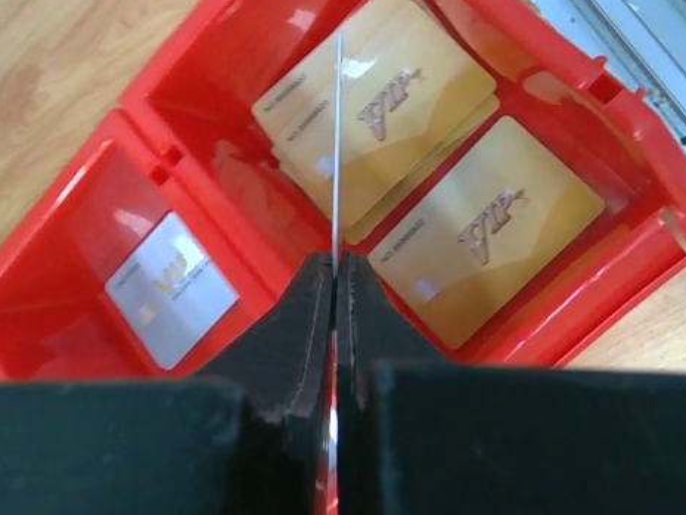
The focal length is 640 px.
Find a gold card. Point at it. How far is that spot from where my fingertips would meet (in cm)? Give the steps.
Where the fingertips would meet: at (307, 269), depth ≈ 14.9 cm
Gold card: at (511, 204), depth ≈ 25.3 cm
Ahead = object depth − fingertip depth = 25.3 − 14.9 = 10.4 cm
Right of the fingertips ≈ 7.7 cm
Down from the fingertips ≈ -1.3 cm
Straight-line distance = √(ahead² + right² + down²) = √(10.4² + 7.7² + (-1.3)²) = 13.0 cm
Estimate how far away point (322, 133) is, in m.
0.277
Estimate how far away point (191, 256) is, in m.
0.305
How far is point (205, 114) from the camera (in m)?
0.265
